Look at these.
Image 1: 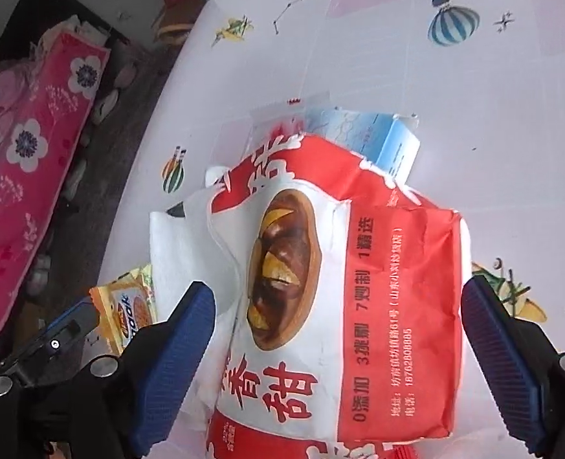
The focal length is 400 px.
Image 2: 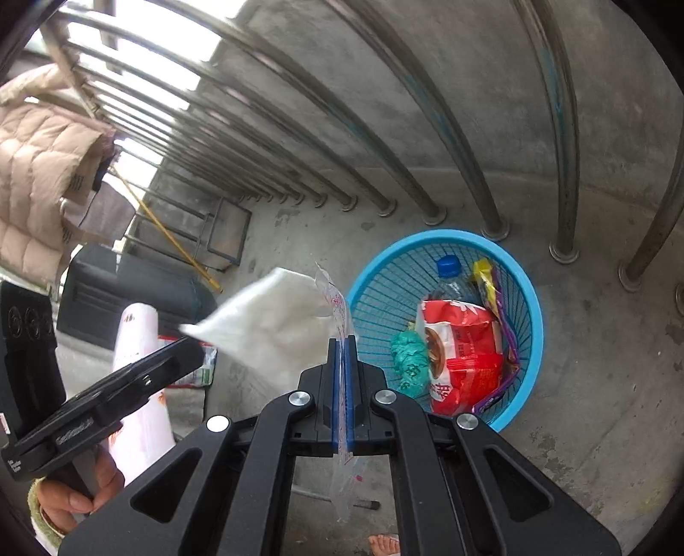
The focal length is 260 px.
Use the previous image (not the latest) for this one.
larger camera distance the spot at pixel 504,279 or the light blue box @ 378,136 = The light blue box @ 378,136.
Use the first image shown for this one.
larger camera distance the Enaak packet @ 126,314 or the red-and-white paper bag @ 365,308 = The Enaak packet.
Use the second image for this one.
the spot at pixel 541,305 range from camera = 34.9 centimeters.
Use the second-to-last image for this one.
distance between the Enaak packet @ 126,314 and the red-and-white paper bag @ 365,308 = 20.2 centimeters.
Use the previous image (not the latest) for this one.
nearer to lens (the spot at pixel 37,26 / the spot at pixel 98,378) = The spot at pixel 98,378.
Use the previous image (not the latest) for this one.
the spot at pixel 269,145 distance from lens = 19.9 centimeters.
